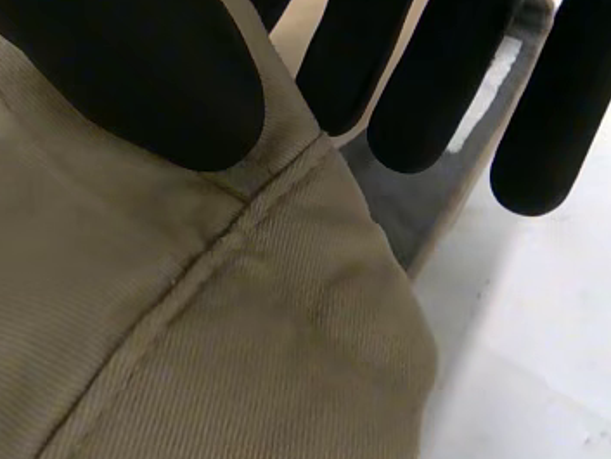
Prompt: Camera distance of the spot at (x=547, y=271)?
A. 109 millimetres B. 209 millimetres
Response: B.

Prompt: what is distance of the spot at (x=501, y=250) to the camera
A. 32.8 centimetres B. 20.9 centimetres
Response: B.

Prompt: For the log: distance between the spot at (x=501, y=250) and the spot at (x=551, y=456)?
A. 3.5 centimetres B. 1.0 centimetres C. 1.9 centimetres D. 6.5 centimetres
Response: D.

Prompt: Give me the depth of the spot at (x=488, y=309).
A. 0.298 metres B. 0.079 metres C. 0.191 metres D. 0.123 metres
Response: C.

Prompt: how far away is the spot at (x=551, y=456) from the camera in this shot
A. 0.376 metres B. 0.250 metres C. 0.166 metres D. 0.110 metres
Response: C.

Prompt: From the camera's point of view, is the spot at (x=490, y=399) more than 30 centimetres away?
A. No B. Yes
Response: A.

